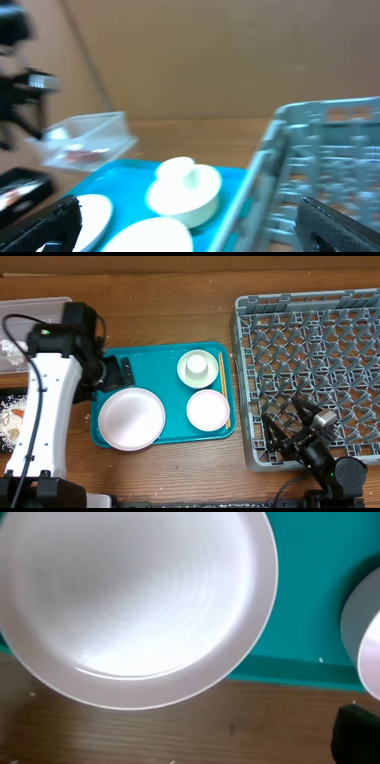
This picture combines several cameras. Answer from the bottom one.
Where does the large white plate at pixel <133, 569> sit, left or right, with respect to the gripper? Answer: Left, that's it.
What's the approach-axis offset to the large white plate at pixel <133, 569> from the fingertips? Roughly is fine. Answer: 17 cm ahead.
